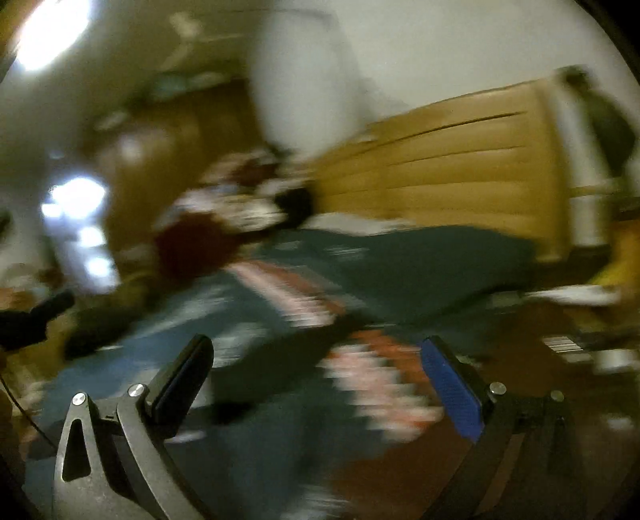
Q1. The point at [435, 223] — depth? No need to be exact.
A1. about 82 cm

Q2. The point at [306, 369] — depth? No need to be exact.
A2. about 47 cm

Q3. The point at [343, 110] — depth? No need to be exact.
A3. about 109 cm

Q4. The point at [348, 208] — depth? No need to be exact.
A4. about 136 cm

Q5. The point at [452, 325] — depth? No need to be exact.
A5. about 37 cm

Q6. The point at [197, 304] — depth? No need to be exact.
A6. about 106 cm

